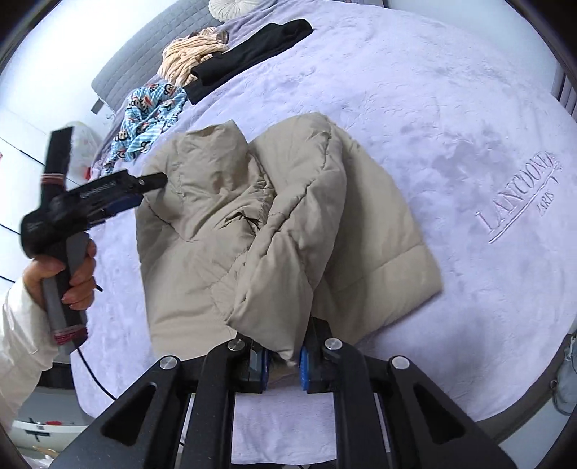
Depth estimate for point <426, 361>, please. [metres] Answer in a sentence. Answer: The range from the camera to point <426, 361> is 0.154 m.
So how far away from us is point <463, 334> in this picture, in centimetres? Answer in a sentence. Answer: The distance between the lens and point <463, 334> is 14.7 cm.
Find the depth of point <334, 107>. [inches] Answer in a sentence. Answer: In this image, the depth of point <334, 107> is roughly 12.7 in.
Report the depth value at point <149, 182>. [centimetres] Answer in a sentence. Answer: Point <149, 182> appears at a camera distance of 17.2 cm.
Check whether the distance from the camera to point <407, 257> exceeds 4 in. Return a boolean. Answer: True
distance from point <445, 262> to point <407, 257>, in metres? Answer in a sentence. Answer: The distance separating point <445, 262> and point <407, 257> is roughly 0.061 m.
